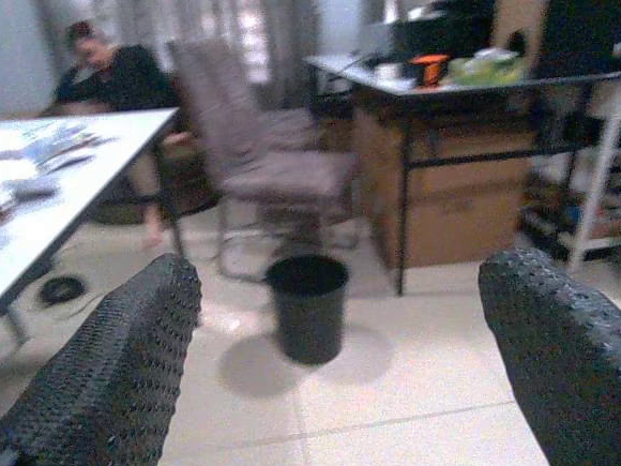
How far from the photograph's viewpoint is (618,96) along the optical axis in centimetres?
126.7

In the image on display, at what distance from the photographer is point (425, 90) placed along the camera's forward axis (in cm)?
122.2

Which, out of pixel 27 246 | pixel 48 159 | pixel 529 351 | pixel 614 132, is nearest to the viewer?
pixel 529 351

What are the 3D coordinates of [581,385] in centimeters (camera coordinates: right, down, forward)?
(4.1, 2.3, 6.6)

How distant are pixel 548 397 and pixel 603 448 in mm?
13

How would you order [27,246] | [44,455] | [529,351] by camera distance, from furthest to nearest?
[27,246]
[529,351]
[44,455]

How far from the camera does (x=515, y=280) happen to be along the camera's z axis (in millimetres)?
88

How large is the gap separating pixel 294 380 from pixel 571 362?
3.940ft

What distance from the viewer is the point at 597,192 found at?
55.19 inches

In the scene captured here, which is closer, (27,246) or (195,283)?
(195,283)

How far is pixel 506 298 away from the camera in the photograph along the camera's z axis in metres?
0.090

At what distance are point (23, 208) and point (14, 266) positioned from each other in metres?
0.169

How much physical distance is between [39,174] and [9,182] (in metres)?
0.038

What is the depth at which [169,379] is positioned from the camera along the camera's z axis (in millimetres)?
81

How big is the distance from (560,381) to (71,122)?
117.9cm

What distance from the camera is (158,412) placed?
7.5 cm

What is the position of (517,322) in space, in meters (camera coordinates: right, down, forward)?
(0.040, 0.018, 0.085)

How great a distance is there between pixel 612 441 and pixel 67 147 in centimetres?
88.4

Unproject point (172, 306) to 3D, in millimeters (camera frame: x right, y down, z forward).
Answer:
(-26, 14, 82)

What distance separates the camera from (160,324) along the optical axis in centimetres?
7.5

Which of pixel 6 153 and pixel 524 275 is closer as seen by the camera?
pixel 524 275

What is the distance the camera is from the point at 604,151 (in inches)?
53.00
